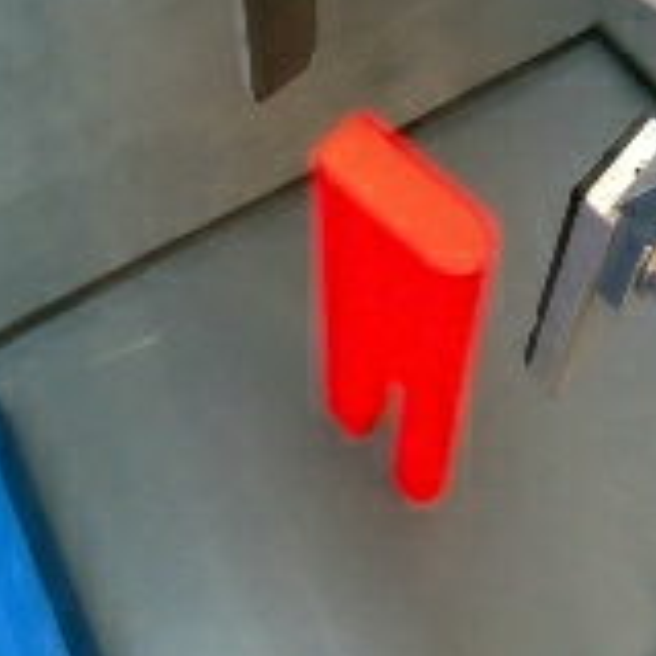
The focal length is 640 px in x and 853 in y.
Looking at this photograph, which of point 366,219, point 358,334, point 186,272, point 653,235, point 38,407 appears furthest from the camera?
point 186,272

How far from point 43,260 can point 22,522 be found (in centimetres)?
10.6

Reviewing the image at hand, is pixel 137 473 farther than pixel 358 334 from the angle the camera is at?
Yes

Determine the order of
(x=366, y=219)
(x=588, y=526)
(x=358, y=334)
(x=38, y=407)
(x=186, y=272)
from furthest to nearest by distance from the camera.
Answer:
(x=186, y=272) → (x=38, y=407) → (x=588, y=526) → (x=358, y=334) → (x=366, y=219)

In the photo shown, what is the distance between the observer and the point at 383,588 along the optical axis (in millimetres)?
223

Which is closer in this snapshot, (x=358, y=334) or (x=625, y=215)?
(x=625, y=215)

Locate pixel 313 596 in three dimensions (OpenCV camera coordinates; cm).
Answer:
(-0.5, 7.0, 22.3)

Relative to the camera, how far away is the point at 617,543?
0.23 metres

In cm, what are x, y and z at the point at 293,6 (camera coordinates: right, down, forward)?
(-0.8, -5.3, 14.2)

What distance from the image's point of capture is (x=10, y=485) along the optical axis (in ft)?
0.66

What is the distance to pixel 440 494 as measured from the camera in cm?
23.7

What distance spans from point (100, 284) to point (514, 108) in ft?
0.70

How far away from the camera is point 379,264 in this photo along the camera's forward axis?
175mm

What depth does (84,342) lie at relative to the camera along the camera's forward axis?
0.896 ft

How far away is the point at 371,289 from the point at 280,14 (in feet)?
0.21

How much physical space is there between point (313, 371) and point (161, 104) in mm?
108

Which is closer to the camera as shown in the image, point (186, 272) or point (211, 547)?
point (211, 547)

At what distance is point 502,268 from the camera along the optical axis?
0.28 meters

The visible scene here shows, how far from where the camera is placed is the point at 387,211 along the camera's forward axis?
16.4 centimetres

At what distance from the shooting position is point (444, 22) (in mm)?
317

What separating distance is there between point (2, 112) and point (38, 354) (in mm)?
74

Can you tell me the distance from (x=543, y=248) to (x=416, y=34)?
10.1 centimetres

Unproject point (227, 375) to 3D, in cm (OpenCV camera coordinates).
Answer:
(-4.0, 1.4, 26.4)
